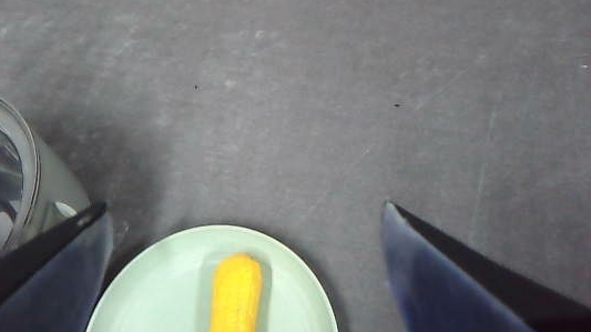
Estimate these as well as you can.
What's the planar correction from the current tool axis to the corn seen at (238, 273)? Shift 5 millimetres left and 186 millimetres down.
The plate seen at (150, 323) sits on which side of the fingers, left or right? Left, I think.
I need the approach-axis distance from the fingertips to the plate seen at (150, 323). I'd say 209 millimetres.
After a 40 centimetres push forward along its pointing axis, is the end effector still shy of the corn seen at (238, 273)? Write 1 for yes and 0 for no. 0
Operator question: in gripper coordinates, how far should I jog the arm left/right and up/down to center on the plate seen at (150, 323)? It's 79 millimetres left and 236 millimetres down.
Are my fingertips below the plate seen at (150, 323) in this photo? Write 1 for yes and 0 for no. 0.
